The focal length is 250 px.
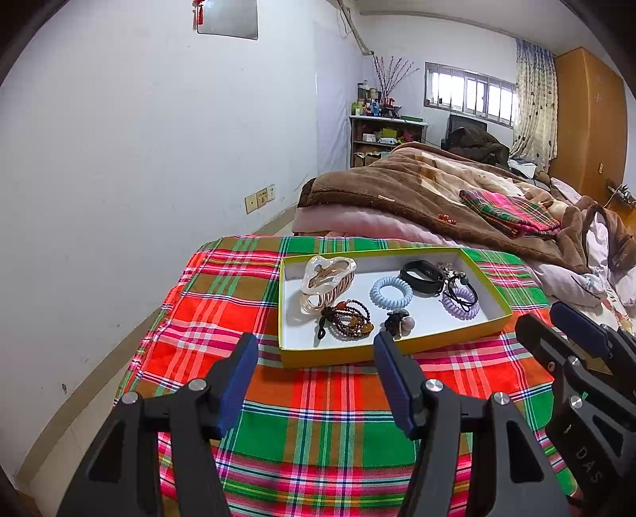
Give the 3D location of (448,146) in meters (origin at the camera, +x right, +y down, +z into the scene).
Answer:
(1.282, -1.221, 1.859)

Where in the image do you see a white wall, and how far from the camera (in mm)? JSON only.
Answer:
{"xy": [120, 178], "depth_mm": 580}

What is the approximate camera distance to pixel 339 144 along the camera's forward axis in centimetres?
194.8

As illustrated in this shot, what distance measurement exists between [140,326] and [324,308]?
36.08 inches

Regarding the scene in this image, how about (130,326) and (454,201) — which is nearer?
(454,201)

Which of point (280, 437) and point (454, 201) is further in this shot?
point (454, 201)

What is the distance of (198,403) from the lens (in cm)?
6.7

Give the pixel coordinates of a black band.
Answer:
[422,275]

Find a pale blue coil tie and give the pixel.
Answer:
[392,292]

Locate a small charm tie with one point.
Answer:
[398, 320]

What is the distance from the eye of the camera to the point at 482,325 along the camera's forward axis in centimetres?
22.0

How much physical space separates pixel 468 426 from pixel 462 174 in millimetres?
1186

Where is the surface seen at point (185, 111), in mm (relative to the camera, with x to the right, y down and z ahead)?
(-503, -629, 700)

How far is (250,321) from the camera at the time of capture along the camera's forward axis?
0.913ft

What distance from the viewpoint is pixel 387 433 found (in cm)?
17.0

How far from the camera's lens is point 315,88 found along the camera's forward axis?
4.543 ft

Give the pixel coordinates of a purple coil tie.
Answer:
(471, 312)

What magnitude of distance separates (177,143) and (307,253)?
781 mm

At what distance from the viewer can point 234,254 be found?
0.390 meters

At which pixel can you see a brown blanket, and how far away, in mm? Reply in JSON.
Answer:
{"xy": [416, 187], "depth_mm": 653}

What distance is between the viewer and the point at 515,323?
24.5cm

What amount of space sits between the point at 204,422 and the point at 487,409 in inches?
3.68
